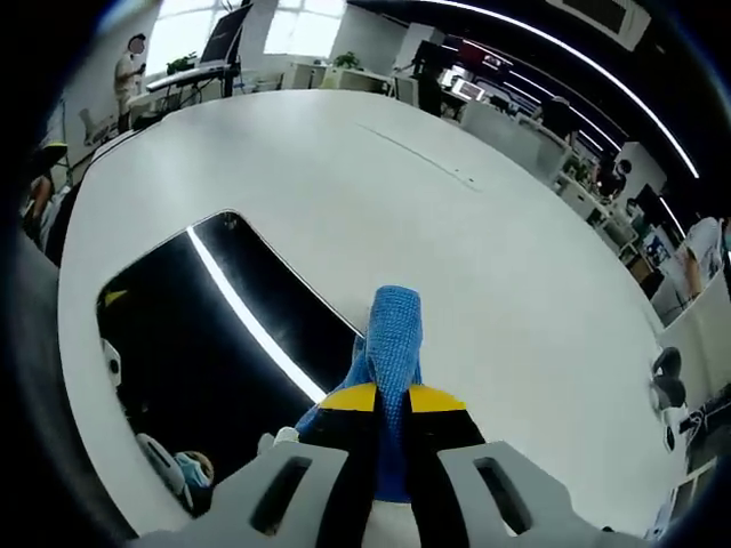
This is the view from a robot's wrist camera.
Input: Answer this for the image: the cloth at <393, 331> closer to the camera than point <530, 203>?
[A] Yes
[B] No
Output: [A] Yes
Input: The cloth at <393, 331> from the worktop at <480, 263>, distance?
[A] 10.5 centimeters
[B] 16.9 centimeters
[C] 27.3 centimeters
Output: [B] 16.9 centimeters
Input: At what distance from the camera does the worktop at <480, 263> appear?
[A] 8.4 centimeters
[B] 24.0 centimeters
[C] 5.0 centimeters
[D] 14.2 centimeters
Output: [B] 24.0 centimeters
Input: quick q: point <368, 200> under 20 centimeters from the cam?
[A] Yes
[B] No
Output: [B] No
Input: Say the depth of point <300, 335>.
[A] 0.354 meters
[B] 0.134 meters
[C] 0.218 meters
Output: [B] 0.134 meters
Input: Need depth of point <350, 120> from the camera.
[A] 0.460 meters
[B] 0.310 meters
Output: [A] 0.460 meters
